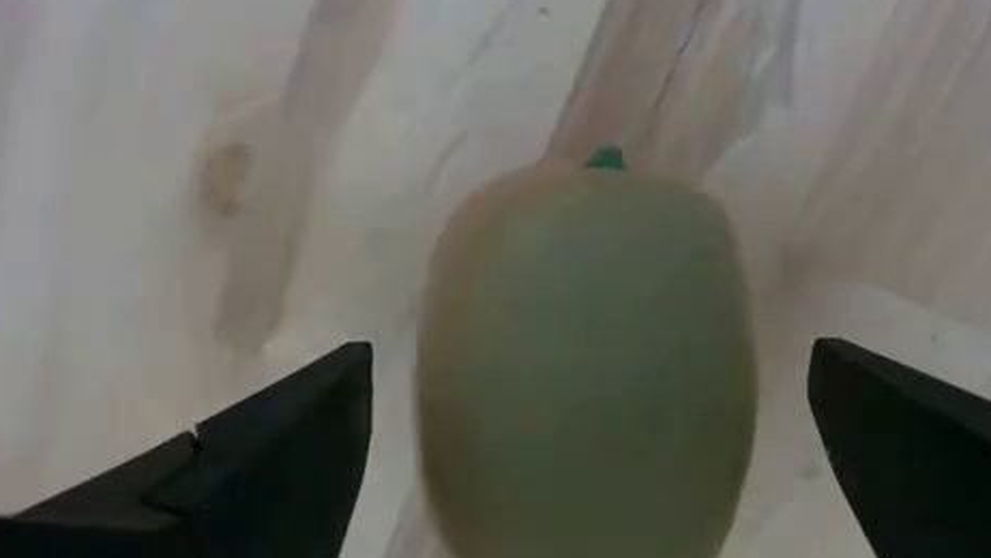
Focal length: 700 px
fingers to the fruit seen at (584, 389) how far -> 14 millimeters
